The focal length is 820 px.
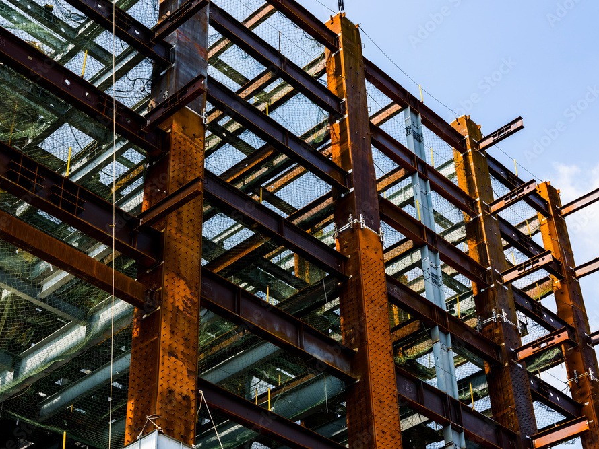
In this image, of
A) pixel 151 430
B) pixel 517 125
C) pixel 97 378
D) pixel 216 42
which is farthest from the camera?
pixel 517 125

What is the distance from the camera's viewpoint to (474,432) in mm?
24546

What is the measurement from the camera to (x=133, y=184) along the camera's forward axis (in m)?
25.1

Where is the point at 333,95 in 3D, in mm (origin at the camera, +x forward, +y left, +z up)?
(26635, -1089, 4181)

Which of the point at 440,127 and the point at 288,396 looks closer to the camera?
the point at 288,396

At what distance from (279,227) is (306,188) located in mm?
4273

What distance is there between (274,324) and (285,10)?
449 inches

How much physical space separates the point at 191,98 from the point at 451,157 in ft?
58.6

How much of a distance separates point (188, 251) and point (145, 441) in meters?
4.76

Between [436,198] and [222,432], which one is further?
[436,198]

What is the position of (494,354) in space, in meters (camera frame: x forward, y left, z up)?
(27.82, -6.58, -4.38)

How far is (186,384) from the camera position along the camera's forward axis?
55.0 ft

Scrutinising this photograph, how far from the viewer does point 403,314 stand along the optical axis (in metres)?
29.0

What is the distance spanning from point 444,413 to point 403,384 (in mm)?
1689

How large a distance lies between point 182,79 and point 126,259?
16.5 feet

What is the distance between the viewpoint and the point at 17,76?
19.5m

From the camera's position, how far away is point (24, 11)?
21.8 metres

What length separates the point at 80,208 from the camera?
17.3m

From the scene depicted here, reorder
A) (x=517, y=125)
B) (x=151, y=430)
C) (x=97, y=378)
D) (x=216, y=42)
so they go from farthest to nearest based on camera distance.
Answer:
(x=517, y=125) → (x=216, y=42) → (x=97, y=378) → (x=151, y=430)

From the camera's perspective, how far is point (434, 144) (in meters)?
33.4

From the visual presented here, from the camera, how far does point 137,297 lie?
17377 mm

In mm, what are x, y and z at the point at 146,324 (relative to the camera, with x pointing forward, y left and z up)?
(17442, 3243, -2114)

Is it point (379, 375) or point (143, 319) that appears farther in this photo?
point (379, 375)
